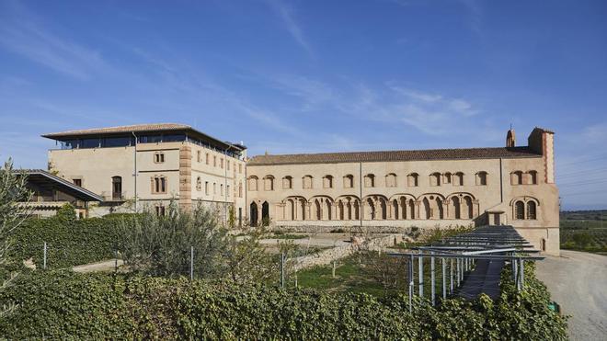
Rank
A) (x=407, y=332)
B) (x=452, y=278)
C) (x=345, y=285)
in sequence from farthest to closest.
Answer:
(x=345, y=285) → (x=452, y=278) → (x=407, y=332)

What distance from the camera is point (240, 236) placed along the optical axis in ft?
61.8

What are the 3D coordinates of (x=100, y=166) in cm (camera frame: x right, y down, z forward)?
(-1348, -24, 3241)

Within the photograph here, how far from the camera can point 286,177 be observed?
43.2 meters

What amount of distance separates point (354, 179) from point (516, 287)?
33.9m

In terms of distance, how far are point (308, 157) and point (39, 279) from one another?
3403cm

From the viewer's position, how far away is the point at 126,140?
32531 mm

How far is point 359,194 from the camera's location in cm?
4162

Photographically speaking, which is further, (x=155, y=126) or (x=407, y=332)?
(x=155, y=126)

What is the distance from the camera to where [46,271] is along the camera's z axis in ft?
35.5

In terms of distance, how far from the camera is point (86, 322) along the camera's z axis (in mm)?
9805

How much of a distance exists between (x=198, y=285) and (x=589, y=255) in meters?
46.9

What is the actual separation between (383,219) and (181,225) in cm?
3039

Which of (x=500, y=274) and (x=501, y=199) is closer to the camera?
(x=500, y=274)

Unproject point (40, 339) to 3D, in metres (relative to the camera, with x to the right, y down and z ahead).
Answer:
(-5.19, 3.33, 9.60)

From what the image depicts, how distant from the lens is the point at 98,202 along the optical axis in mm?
32625

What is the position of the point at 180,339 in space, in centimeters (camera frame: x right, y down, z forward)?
(-242, 334, 962)

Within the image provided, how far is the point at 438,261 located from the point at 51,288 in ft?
42.4

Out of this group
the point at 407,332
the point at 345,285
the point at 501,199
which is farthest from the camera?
the point at 501,199

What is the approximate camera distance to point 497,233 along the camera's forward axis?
1750 centimetres

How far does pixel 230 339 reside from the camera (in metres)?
9.14

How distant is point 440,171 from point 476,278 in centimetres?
2999
